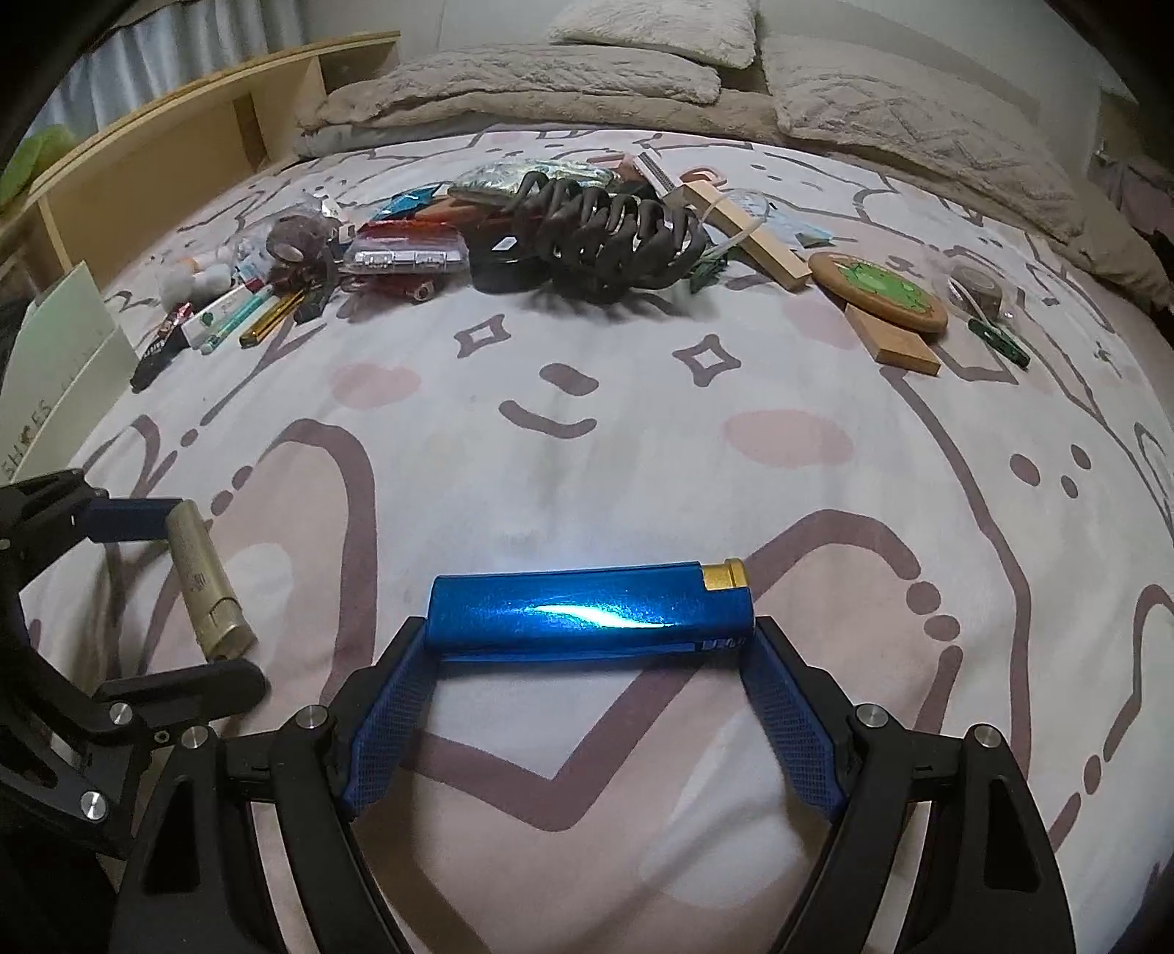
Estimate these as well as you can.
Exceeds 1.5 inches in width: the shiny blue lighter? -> no
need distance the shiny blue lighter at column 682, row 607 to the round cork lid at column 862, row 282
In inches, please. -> 9.1 inches
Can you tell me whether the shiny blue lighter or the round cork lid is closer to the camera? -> the shiny blue lighter
